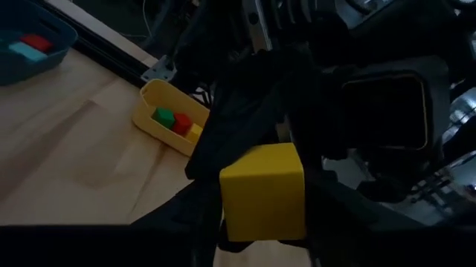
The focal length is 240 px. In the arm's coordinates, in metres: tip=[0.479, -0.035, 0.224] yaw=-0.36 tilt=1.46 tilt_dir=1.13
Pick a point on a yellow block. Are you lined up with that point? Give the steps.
Yellow block: pixel (262, 191)
Going straight down, the gripper lands at: (262, 178)
Gap right in the image: about -0.009 m
Gap up in the image: about -0.022 m
Image right, in the arm's axes = (cos(yaw), sin(yaw)) = (cos(-0.36), sin(-0.36)) = (0.936, -0.352)
Image up, in the arm's axes = (-sin(yaw), cos(yaw)) = (0.352, 0.936)
Move = gap right * image right + gap up * image up = -0.009 * (0.936, -0.352) + (-0.022) * (0.352, 0.936) = (-0.016, -0.017) m
Goal = tip + move = (0.479, -0.035) + (-0.016, -0.017) = (0.463, -0.052) m
Length of the move = sqrt((-0.016)^2 + (-0.017)^2) = 0.023 m
Lined up (within 0.02 m)? 0.023 >= 0.02, so no
